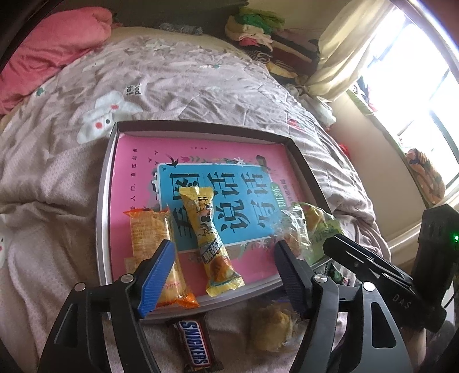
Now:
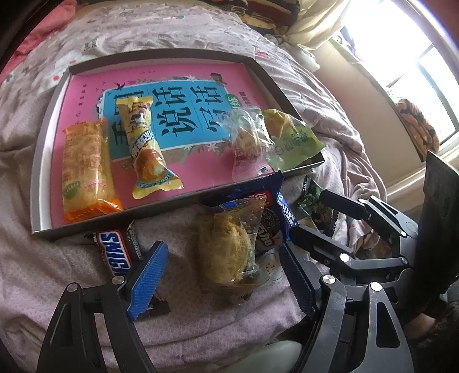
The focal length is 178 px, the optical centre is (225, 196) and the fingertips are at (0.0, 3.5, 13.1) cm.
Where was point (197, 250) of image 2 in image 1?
[249, 327]
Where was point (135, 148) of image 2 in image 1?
[209, 253]
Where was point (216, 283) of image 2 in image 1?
[264, 350]
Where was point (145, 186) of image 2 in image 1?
[217, 284]
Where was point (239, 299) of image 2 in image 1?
[273, 357]
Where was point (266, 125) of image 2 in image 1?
[307, 227]
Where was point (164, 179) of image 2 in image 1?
[231, 278]
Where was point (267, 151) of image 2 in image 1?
[305, 250]
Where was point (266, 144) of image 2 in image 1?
[306, 247]
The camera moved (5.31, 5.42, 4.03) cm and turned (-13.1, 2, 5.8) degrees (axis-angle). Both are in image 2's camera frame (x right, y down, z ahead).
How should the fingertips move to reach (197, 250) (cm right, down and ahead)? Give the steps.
Same point in image 1: (249, 327)
Lens distortion: too large to triangulate
Depth ≈ 13.7 cm
Right of the camera ≈ -2.3 cm
Down from the camera ≈ 4.3 cm
Offset = (right, down, depth) - fingertips = (-2.3, 4.3, 13.7) - (0.0, 3.5, 13.1) = (-2.3, 0.8, 0.6) cm
Between the fingers? maybe
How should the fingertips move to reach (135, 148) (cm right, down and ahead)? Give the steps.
Same point in image 1: (209, 253)
Lens distortion: too large to triangulate
Depth ≈ 12.2 cm
Right of the camera ≈ -7.0 cm
Down from the camera ≈ -3.7 cm
Offset = (right, down, depth) - fingertips = (-7.0, -3.7, 12.2) - (0.0, 3.5, 13.1) = (-7.0, -7.2, -0.9) cm
Between the fingers? no
